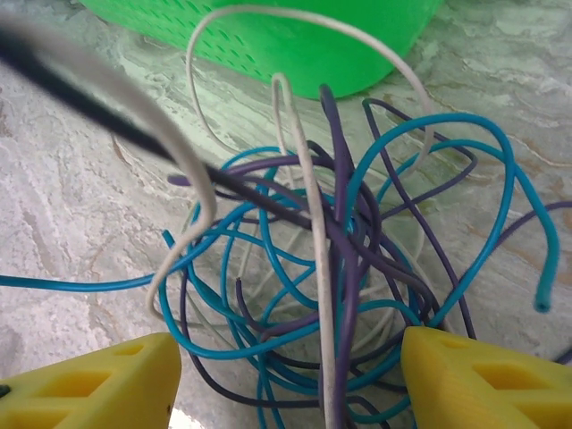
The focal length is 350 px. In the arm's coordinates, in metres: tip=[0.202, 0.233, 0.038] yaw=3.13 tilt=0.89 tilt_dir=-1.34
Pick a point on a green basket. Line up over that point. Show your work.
Green basket: at (320, 62)
Going straight down, the gripper lands at: (312, 350)
Error right in the picture ~ 0.015 m
Error up in the picture ~ 0.090 m
Picture right, in the arm's axes = (cos(yaw), sin(yaw)) = (cos(3.13), sin(3.13)) = (-1.000, 0.012)
Picture up, in the arm's axes = (-sin(yaw), cos(yaw)) = (-0.012, -1.000)
Move = error right * picture right + error up * picture up = 0.015 * (-1.000, 0.012) + 0.090 * (-0.012, -1.000) = (-0.016, -0.090) m
Target = tip + move = (0.202, 0.233) + (-0.016, -0.090) = (0.186, 0.143) m
Length of the move = sqrt((-0.016)**2 + (-0.090)**2) = 0.091 m
Lined up before the move (within 0.02 m)? 0.091 >= 0.02, so no
